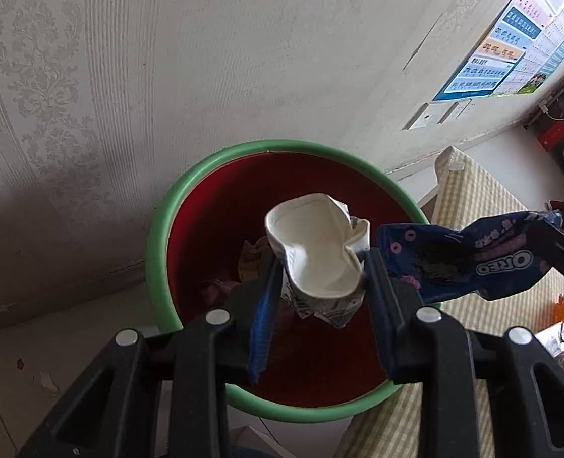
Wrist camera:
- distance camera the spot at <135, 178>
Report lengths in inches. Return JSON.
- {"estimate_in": 13.9}
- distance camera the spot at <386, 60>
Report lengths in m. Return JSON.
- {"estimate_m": 0.373}
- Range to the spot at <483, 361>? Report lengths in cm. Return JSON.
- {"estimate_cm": 6.4}
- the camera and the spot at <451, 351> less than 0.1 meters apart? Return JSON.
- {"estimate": true}
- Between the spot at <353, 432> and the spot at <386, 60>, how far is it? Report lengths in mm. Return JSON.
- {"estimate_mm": 451}
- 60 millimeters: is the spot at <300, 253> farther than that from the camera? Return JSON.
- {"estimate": true}
